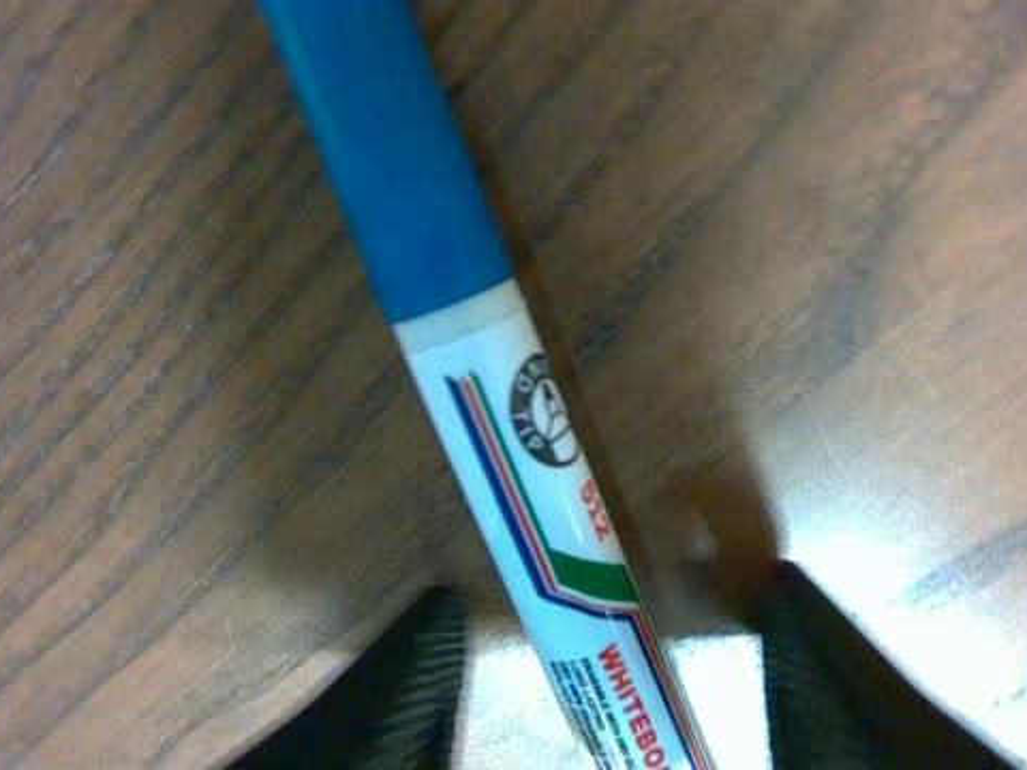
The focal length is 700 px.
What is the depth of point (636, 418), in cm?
9.1
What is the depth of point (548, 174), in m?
0.084
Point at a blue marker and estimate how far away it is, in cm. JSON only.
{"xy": [366, 84], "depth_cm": 6.9}
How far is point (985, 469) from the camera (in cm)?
9.3
